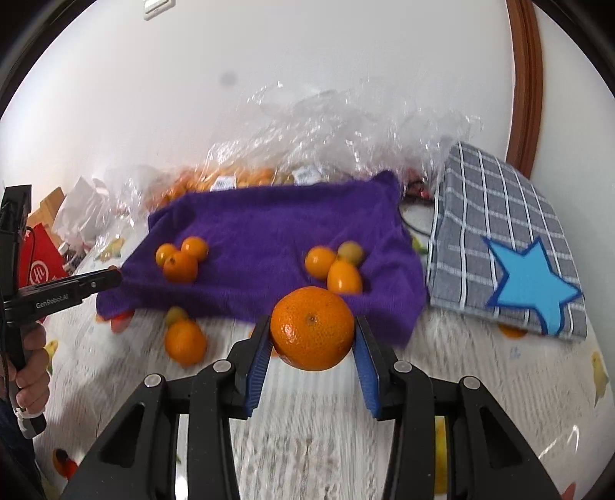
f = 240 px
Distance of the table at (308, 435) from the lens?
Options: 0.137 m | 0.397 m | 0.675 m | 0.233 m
0.137 m

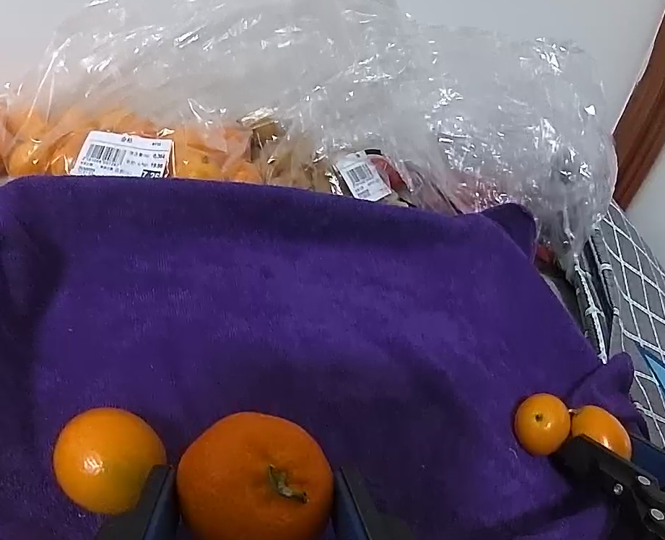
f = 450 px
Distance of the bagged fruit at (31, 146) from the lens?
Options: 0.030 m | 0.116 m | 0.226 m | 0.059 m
0.226 m

